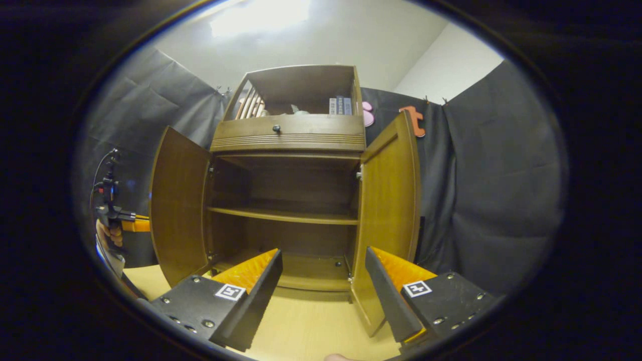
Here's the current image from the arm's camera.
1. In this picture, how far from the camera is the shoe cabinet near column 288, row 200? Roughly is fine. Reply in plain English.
Its depth is about 77 centimetres.
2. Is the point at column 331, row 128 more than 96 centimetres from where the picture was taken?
No.
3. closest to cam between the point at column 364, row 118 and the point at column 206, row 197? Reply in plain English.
The point at column 206, row 197 is in front.
